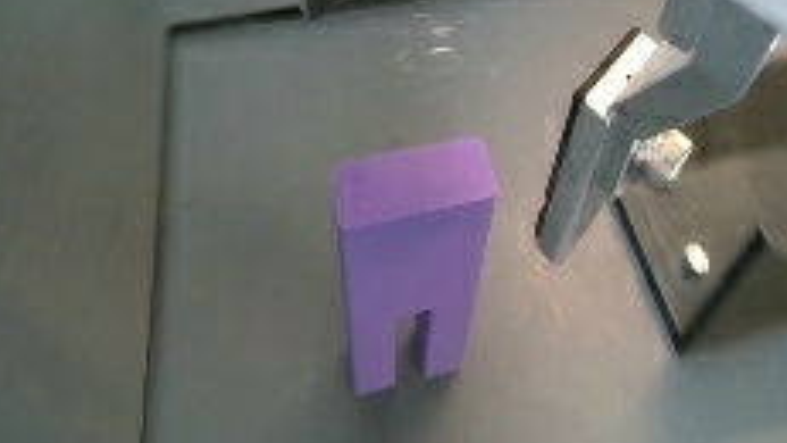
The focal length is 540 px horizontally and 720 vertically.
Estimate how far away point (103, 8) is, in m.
0.309
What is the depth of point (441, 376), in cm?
25.2
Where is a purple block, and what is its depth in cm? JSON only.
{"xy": [413, 226], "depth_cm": 17.4}
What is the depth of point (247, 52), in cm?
35.1
